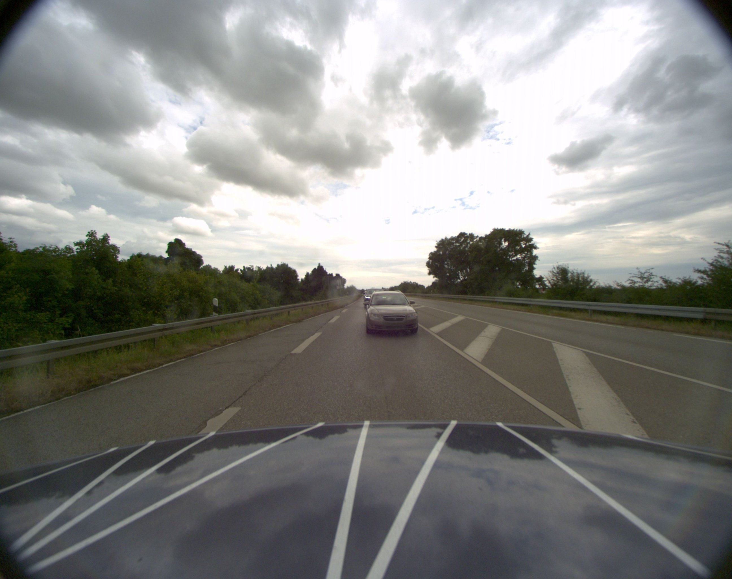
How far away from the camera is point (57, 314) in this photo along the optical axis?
11.9 meters

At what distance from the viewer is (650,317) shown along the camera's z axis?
881cm

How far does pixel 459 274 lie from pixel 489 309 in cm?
2616

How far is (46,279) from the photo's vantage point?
11.3 metres

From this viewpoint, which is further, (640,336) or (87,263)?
(87,263)

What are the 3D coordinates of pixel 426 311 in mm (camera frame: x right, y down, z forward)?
(4174, 1311, 18122)

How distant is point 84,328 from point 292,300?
45548 mm

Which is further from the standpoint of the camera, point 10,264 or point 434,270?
point 434,270

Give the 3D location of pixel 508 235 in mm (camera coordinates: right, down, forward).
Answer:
(16040, -6442, 29215)

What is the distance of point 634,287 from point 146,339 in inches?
686

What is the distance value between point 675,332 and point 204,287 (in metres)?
24.7

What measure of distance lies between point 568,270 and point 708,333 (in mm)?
8522

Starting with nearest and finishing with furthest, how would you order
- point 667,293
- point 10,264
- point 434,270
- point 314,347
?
1. point 314,347
2. point 667,293
3. point 10,264
4. point 434,270

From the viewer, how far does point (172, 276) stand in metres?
17.6

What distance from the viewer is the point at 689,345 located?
6560 mm

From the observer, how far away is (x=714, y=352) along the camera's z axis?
5.93m

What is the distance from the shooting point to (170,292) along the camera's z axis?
17.6 meters

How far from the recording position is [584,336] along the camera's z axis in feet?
26.3

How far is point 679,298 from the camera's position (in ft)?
31.3

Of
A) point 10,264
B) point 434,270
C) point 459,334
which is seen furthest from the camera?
point 434,270

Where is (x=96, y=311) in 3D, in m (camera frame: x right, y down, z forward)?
(-14.45, 1.02, 13.69)

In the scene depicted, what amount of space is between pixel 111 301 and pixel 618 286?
1028 inches

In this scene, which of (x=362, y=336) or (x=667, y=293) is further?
(x=667, y=293)
